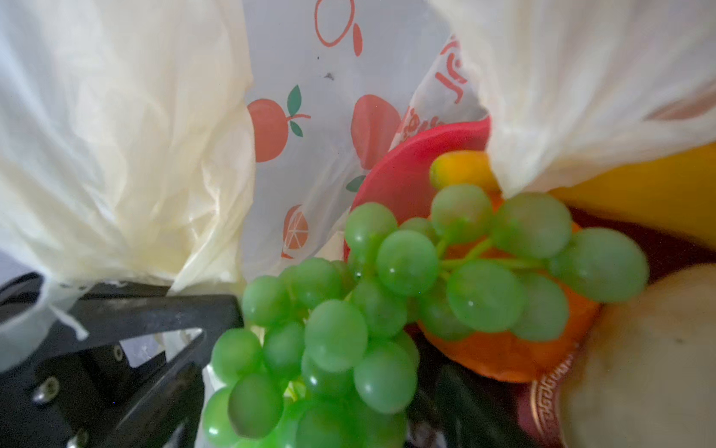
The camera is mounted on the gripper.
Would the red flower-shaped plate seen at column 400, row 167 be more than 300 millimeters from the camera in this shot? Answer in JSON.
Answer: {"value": false}
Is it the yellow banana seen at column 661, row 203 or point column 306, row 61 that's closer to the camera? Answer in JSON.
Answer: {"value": "yellow banana seen at column 661, row 203"}
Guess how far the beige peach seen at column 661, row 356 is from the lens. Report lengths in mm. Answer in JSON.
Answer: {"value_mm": 86}
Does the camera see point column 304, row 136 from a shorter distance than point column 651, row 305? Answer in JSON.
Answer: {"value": false}
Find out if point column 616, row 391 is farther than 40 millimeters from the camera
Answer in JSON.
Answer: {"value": true}
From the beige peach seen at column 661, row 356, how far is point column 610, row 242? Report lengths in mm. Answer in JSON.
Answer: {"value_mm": 29}
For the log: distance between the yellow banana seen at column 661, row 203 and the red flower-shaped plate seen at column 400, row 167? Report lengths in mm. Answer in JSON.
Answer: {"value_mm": 81}
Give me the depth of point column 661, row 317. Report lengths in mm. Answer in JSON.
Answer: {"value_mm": 91}
